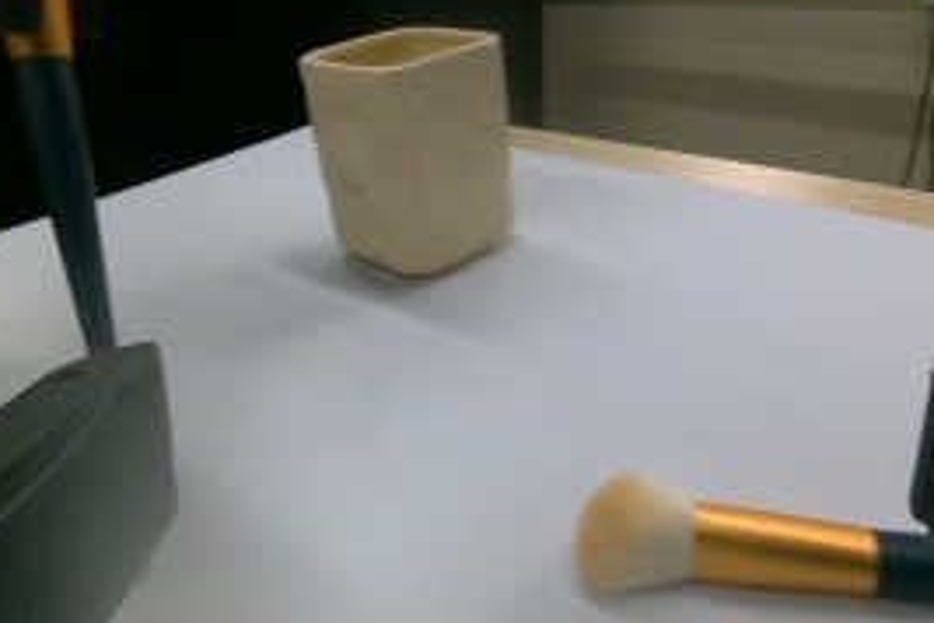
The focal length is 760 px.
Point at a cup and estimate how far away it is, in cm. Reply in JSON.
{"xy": [411, 145], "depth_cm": 34.9}
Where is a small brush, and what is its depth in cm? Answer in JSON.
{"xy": [760, 544], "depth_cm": 20.0}
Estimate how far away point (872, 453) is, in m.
0.24
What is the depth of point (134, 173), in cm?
86.8
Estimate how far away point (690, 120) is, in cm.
158.3
